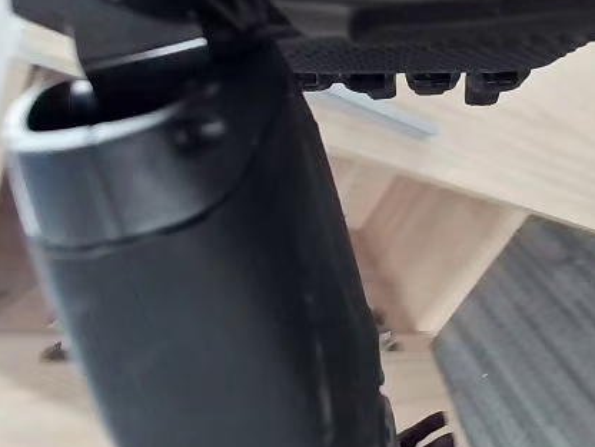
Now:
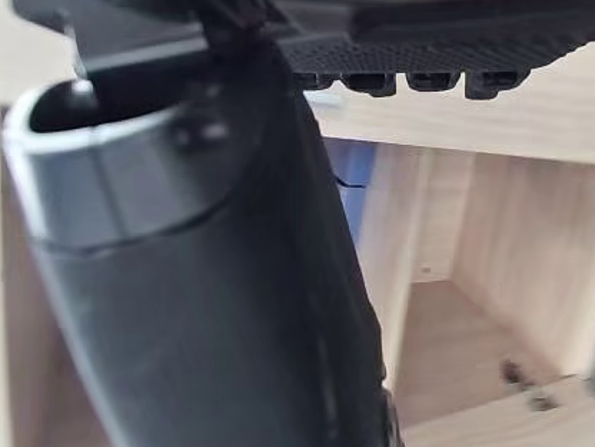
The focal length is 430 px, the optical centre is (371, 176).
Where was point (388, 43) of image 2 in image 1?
on the gripper
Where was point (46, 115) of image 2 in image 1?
on the gripper
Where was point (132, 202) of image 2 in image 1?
moved
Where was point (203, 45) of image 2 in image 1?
on the gripper
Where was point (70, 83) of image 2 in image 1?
on the gripper
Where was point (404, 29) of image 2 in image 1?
on the gripper
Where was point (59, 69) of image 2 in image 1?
hidden
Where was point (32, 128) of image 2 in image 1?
on the gripper
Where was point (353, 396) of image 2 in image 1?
on the gripper
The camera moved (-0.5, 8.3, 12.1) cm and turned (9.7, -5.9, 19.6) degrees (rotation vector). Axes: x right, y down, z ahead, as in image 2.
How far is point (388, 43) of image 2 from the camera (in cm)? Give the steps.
Same point in image 1: it moves with the camera, so can't triangulate
Depth ≈ 6.5 cm
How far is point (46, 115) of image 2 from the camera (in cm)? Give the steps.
Same point in image 1: it moves with the camera, so can't triangulate
Depth ≈ 4.8 cm
